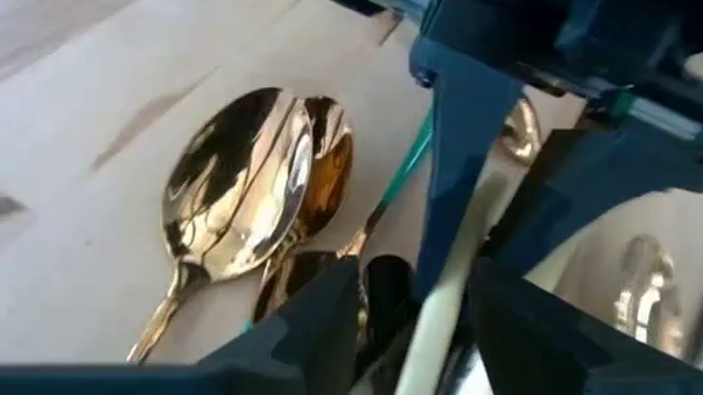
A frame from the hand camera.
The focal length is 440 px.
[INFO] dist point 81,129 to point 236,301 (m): 0.08
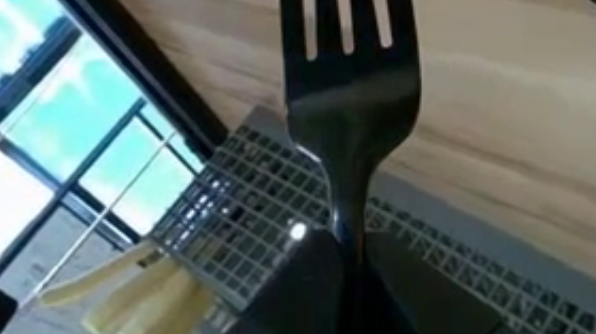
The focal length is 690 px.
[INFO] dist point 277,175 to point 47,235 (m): 2.92
